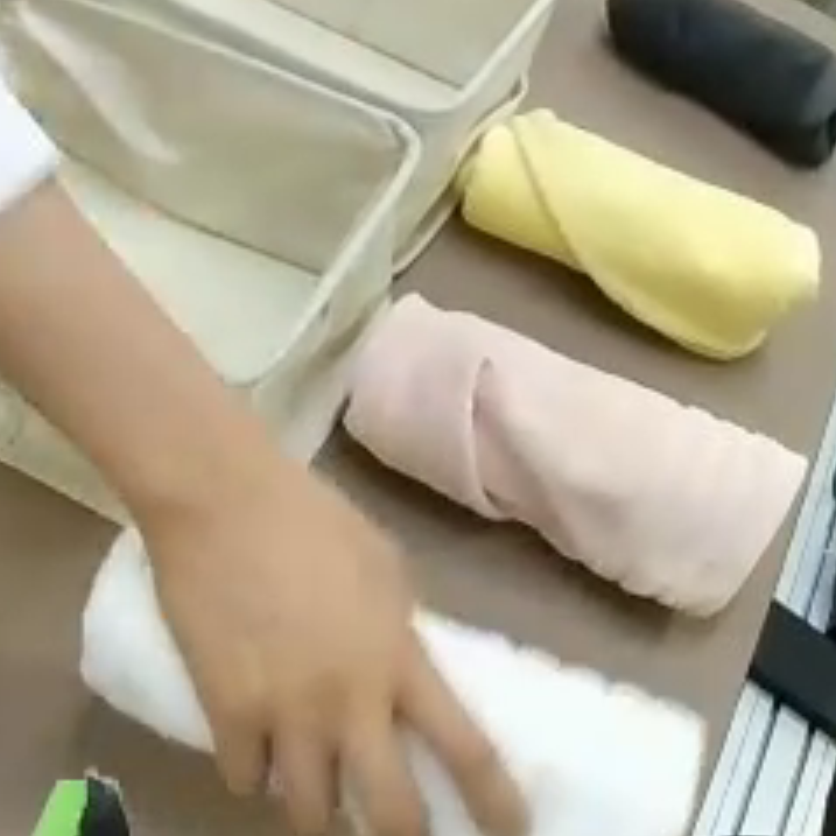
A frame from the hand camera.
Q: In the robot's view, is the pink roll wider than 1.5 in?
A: Yes
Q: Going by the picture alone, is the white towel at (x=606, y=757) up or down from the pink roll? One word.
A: down
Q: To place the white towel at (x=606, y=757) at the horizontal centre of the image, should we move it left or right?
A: left
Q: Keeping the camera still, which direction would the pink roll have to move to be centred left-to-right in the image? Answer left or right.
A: left
